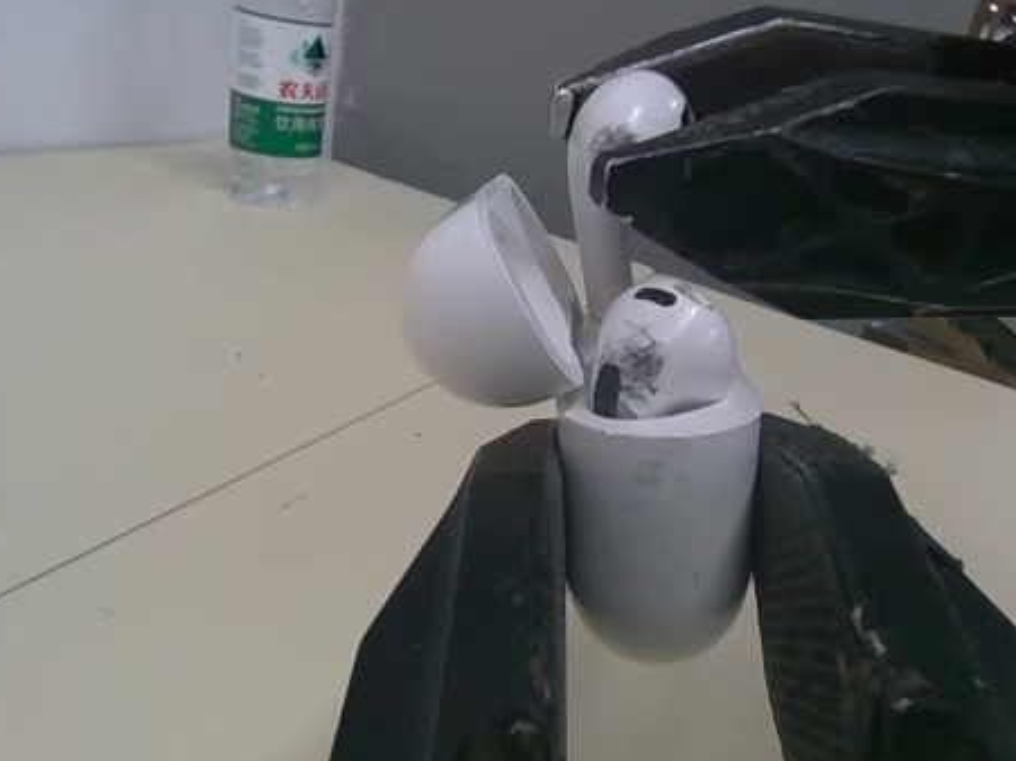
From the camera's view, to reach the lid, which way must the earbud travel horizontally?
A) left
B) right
A
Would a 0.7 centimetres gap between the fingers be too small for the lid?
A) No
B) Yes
B
